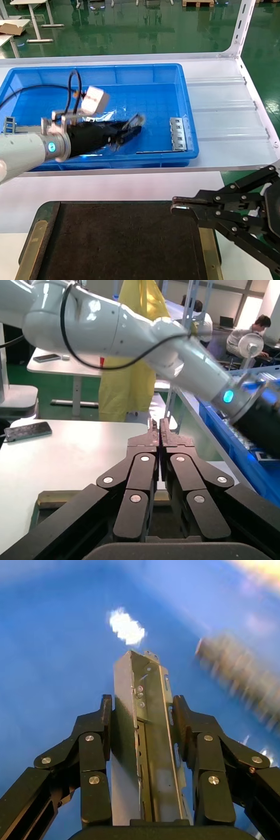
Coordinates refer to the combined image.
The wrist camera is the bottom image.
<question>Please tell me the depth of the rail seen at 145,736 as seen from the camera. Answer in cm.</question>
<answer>15.2 centimetres</answer>
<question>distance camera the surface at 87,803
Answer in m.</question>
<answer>0.086 metres</answer>
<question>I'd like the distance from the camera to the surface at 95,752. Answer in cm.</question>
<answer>11.0 centimetres</answer>
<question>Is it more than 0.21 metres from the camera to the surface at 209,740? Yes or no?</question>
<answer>no</answer>
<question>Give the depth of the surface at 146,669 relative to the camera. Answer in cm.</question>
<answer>17.9 centimetres</answer>
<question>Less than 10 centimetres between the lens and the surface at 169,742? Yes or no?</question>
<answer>no</answer>
